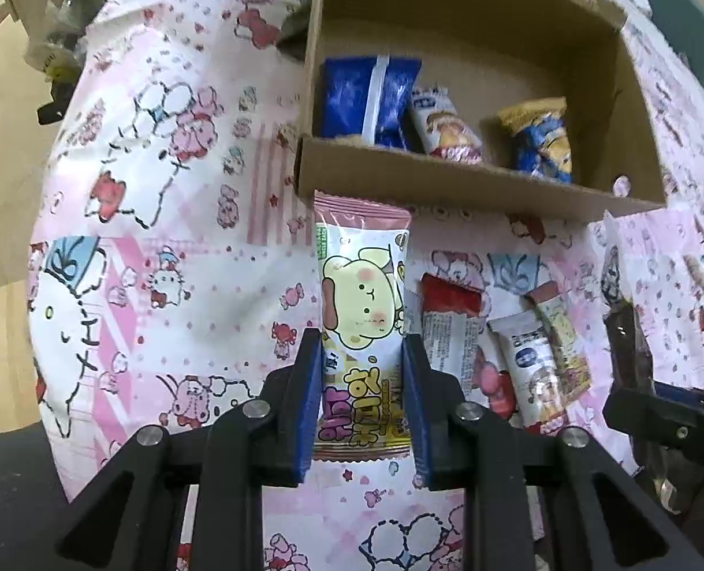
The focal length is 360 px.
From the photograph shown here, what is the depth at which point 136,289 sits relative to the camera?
196mm

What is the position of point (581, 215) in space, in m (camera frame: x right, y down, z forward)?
(0.191, -0.055, 0.248)

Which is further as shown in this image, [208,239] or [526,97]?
[526,97]

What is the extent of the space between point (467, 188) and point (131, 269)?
21.7 centimetres

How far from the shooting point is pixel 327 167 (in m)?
0.18

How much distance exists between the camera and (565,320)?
0.773 ft

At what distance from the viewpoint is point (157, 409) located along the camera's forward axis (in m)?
0.18

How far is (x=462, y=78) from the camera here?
26.6cm

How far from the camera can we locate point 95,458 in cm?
15.7

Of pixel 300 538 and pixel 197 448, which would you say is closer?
pixel 197 448

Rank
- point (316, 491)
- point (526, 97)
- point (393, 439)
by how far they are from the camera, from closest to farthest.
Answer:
1. point (393, 439)
2. point (316, 491)
3. point (526, 97)

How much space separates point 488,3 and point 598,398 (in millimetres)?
341

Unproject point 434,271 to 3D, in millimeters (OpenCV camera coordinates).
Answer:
(56, -9, 241)

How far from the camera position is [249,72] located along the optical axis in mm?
255

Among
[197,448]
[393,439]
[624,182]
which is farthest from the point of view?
[624,182]

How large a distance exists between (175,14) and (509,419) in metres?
0.47

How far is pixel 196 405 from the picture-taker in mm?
183

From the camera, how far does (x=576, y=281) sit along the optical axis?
262 mm

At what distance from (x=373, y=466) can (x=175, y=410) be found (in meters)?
0.12

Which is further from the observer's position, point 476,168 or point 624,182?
point 624,182

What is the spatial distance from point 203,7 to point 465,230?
1.110ft

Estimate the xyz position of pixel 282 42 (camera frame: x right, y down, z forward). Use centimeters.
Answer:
(-6.4, -21.5, 25.9)

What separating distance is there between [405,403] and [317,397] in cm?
2.8
